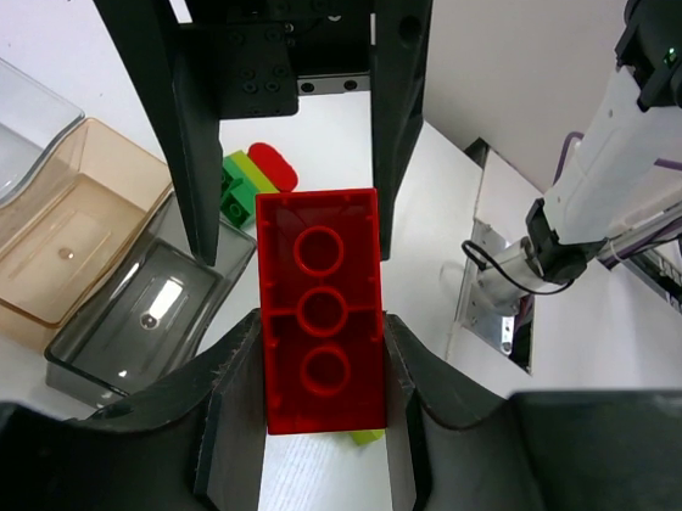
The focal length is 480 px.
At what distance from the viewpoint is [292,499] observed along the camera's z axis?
1.227ft

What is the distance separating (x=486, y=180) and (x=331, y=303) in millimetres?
714

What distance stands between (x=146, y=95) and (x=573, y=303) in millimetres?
737

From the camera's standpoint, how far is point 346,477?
16.02 inches

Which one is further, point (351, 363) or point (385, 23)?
point (385, 23)

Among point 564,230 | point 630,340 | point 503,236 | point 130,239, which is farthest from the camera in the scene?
point 630,340

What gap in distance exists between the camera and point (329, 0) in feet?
0.578

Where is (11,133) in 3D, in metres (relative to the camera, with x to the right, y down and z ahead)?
(-0.274, -0.102, 0.400)

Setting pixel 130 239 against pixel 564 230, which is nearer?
pixel 130 239

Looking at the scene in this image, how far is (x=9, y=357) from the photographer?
0.322 metres

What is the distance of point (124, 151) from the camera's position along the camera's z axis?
38.7 cm

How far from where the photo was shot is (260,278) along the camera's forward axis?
0.128 m

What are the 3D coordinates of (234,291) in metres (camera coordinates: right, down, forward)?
(-0.098, 0.033, 0.439)

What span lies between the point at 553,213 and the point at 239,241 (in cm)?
33.8

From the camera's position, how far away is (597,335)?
737 millimetres

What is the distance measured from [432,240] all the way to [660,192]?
17.36 inches

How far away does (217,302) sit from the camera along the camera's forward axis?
41.7cm

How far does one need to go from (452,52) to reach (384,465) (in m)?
0.627

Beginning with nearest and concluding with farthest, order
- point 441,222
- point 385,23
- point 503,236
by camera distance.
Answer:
point 385,23 → point 441,222 → point 503,236

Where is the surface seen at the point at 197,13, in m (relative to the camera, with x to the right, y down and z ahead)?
(-0.055, -0.092, 0.184)

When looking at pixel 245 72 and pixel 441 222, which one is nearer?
pixel 245 72

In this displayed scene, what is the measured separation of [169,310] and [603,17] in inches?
27.27

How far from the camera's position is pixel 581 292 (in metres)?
0.779
